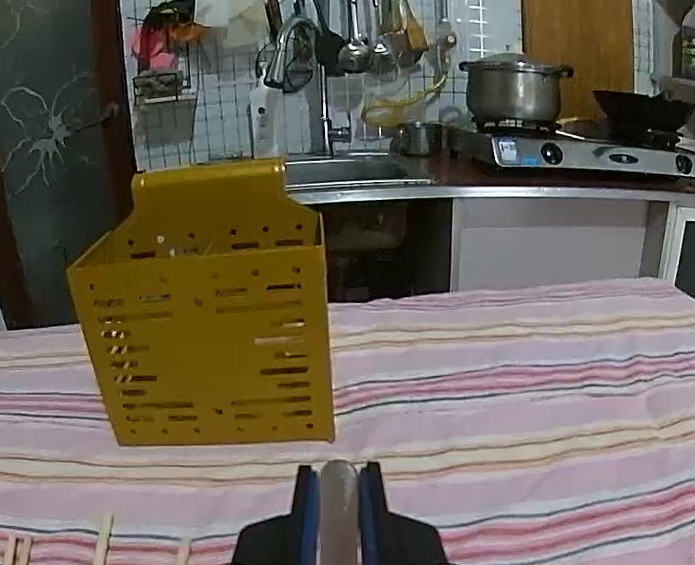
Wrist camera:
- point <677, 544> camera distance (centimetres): 21.0
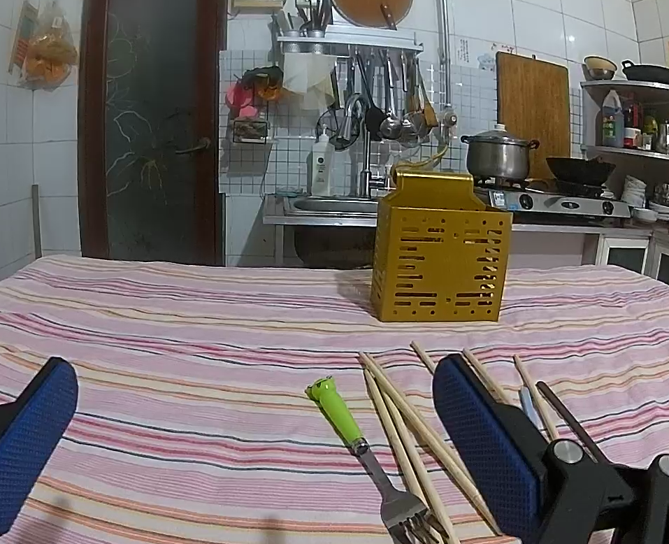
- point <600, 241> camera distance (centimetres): 137.4
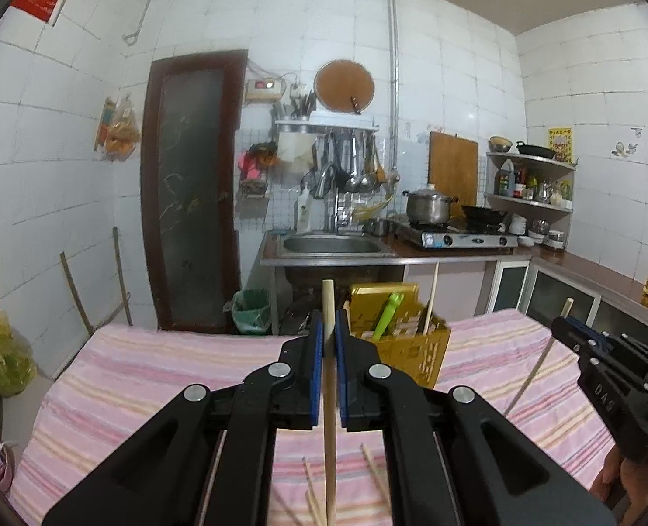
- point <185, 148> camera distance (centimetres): 136.4
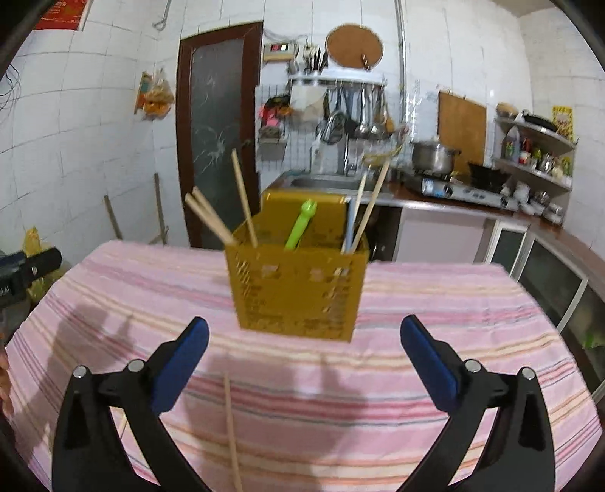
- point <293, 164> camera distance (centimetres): 145.2
